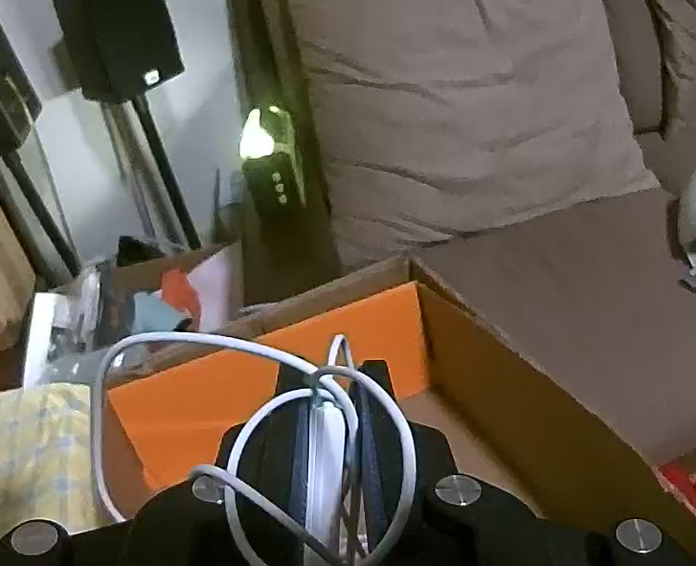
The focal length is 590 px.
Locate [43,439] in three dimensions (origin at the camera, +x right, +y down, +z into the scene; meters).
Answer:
(-0.245, 0.133, 0.425)

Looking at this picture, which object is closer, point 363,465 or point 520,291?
point 363,465

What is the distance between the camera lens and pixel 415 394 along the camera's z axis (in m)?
0.451

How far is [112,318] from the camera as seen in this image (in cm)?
77.3

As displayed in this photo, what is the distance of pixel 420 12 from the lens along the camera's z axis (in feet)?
2.658

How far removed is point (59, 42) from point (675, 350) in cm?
114.0

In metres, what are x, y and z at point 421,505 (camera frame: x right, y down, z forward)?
(0.011, 0.034, 0.085)

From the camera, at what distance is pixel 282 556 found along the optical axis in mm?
74

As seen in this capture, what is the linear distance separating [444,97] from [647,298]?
0.401 meters

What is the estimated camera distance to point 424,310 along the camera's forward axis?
0.423m

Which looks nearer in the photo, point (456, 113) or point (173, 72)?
point (456, 113)

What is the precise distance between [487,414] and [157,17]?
2.634 ft

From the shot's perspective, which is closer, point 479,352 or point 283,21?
point 479,352

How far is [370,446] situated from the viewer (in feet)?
0.318

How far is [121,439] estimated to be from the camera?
14.40 inches

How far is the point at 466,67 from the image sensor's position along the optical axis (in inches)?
32.31

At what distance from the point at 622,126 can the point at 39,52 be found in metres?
1.080

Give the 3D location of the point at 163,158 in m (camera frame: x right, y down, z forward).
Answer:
(-0.335, -0.222, 1.018)

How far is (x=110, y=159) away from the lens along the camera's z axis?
111.9 centimetres

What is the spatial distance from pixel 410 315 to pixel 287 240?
0.845 feet

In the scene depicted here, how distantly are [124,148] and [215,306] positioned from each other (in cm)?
49.4

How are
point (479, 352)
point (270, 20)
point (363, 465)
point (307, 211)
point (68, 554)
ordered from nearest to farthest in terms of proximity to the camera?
point (68, 554)
point (363, 465)
point (479, 352)
point (307, 211)
point (270, 20)

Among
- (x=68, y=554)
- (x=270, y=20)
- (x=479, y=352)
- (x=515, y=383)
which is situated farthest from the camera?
(x=270, y=20)
